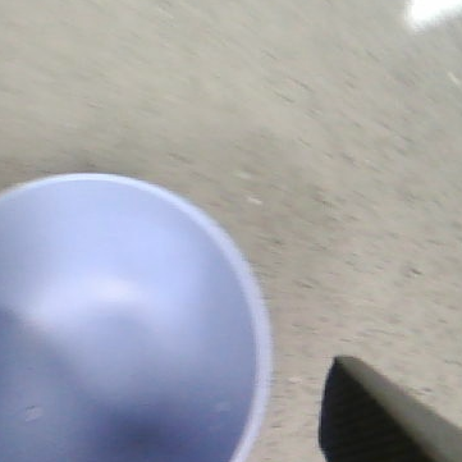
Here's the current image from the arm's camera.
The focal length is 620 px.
| end effector to the light-blue bowl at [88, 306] axial | 176 mm |
| the light-blue bowl horizontal side vs hand | left |
